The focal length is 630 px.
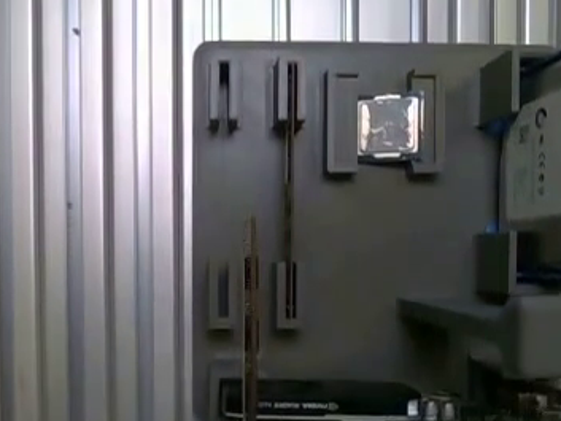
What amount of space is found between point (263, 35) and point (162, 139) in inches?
3.18

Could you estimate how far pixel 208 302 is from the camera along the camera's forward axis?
32.7cm

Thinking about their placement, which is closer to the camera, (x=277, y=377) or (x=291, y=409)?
(x=291, y=409)

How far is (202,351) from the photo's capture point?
34.3 centimetres

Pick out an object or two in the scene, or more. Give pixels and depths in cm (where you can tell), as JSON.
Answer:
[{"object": "square processor chip", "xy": [391, 123], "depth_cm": 35.5}, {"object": "ram", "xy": [248, 356]}, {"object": "expansion card", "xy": [332, 401], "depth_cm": 27.9}, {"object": "grey fixture", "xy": [364, 261], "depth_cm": 35.7}]

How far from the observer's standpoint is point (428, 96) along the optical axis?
35.8 cm

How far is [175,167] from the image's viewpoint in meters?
0.354

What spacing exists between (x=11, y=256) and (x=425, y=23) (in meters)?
0.269

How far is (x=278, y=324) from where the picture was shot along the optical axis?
1.073 feet

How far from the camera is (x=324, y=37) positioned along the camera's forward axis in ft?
1.219

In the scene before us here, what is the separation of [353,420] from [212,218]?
0.439 ft

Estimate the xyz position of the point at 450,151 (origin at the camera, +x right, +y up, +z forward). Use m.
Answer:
(0.093, 0.032, 0.368)

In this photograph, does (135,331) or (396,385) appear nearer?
(396,385)

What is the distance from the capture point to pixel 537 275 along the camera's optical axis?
1.073ft

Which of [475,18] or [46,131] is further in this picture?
[475,18]

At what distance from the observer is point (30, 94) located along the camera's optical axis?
1.141 feet

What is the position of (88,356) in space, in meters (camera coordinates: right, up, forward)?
(-0.109, -0.082, 0.340)

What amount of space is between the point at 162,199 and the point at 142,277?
4.5 cm
